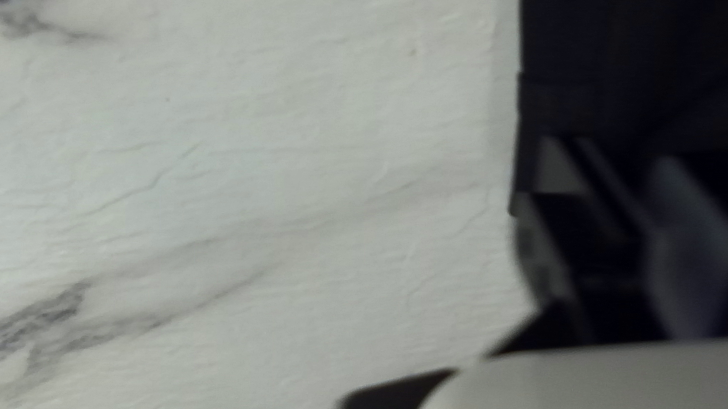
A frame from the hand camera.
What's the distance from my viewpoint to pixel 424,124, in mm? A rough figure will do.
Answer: around 180mm
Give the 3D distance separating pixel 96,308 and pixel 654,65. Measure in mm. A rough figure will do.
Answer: around 156mm
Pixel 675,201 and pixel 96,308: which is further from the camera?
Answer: pixel 96,308
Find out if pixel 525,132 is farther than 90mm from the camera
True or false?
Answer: true
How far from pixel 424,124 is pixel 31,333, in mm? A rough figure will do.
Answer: around 127mm
